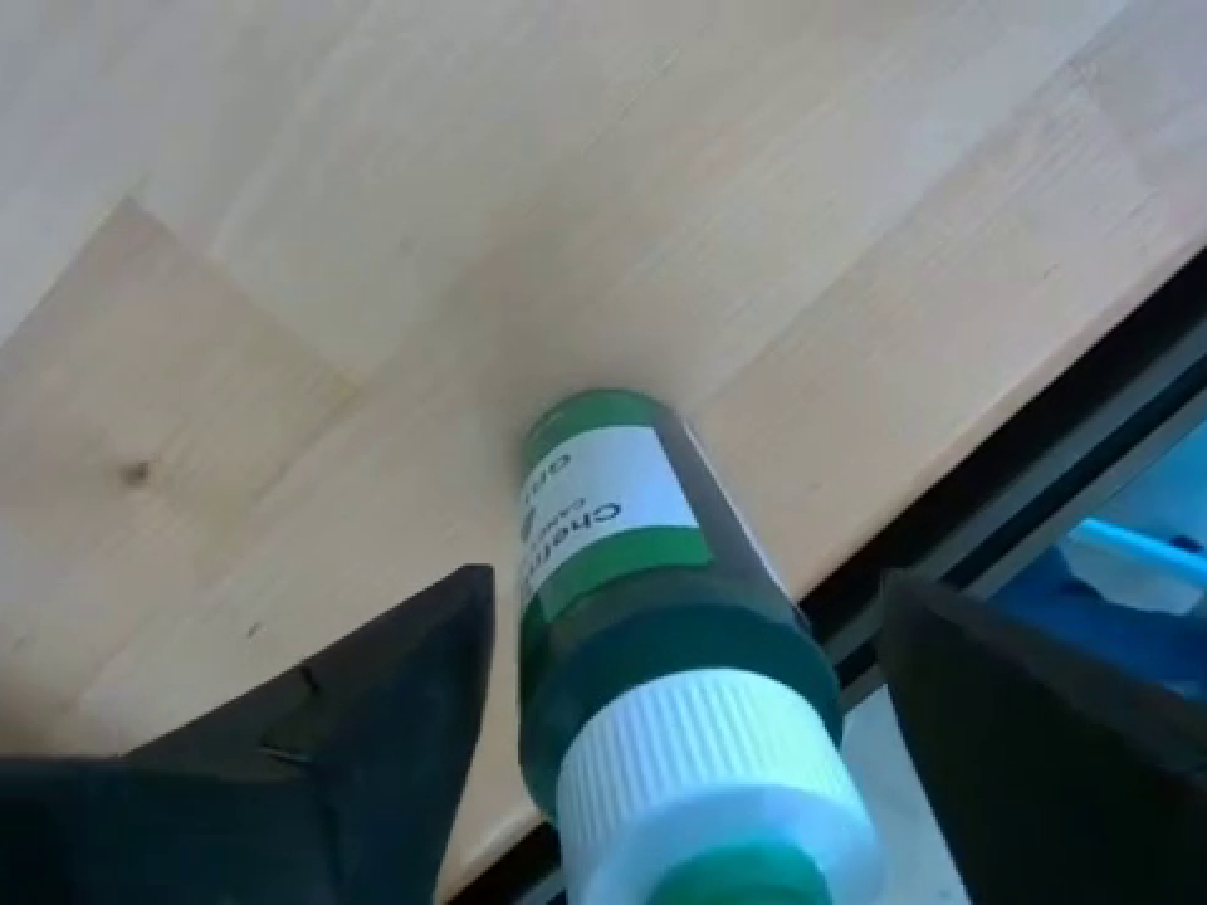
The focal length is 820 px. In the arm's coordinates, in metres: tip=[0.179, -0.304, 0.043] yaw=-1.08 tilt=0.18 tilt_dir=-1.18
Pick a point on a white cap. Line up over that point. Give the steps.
White cap: at (702, 767)
Going straight down, the gripper lands at: (683, 602)
Gap right in the picture ≈ -0.011 m (measured in the arm's xy plane; from this camera angle, the point appears right of the landing spot)
Gap up in the picture ≈ 0.011 m (measured in the arm's xy plane; from this camera angle, the point appears below the landing spot)
Picture right, in the arm's axes = (cos(yaw), sin(yaw)) = (cos(-1.08), sin(-1.08)) = (0.471, -0.882)
Picture up, in the arm's axes = (-sin(yaw), cos(yaw)) = (0.882, 0.471)
Move = gap right × picture right + gap up × picture up = -0.011 × (0.471, -0.882) + 0.011 × (0.882, 0.471) = (0.005, 0.015) m
Goal = tip + move = (0.179, -0.304) + (0.005, 0.015) = (0.184, -0.289) m
Length of the move = √(0.005² + 0.015²) = 0.016 m
Lined up already (within 0.02 m)? 0.016 < 0.02, so yes
